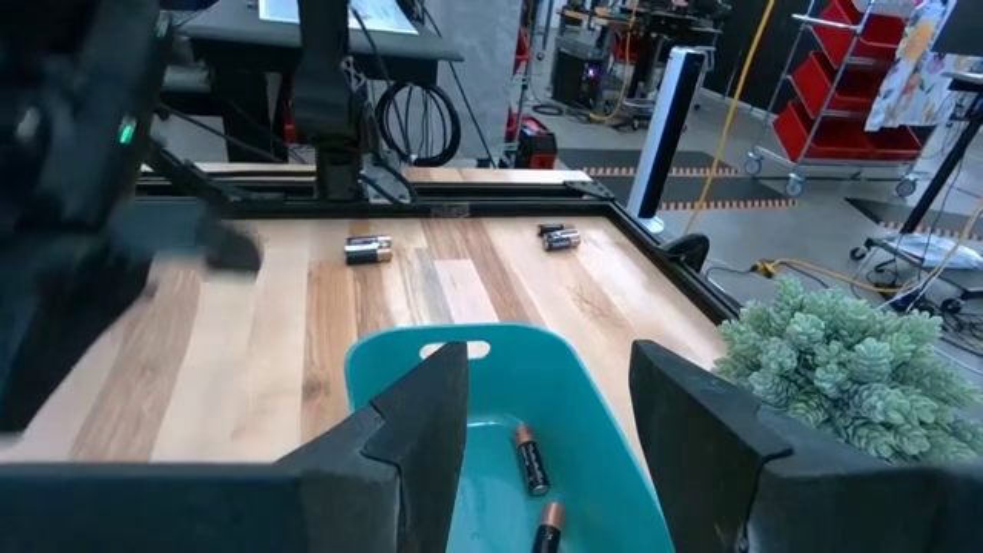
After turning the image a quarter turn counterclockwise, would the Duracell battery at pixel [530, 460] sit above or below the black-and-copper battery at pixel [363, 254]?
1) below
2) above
2
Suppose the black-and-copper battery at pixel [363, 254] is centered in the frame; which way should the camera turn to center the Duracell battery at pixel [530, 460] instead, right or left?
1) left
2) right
2
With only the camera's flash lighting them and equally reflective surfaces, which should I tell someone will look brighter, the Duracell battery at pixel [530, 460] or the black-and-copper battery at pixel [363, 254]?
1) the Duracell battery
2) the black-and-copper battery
1
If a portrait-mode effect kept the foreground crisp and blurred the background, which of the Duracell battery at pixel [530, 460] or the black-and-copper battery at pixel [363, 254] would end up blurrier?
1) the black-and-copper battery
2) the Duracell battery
1
